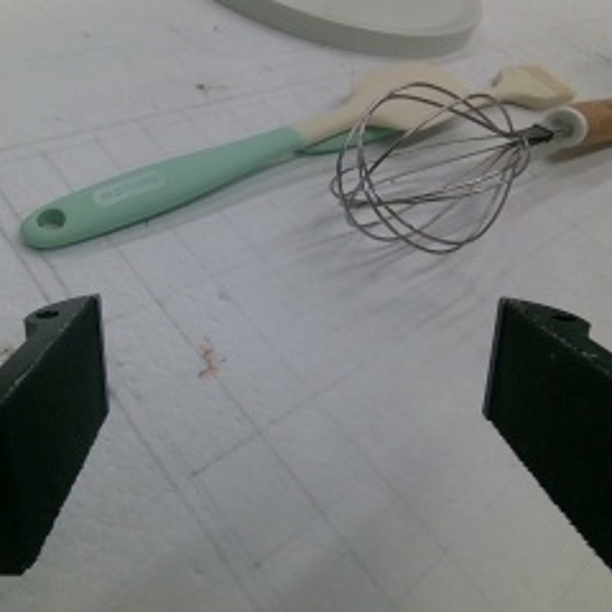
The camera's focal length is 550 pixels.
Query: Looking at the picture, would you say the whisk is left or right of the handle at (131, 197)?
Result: right
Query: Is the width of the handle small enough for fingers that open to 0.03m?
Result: yes
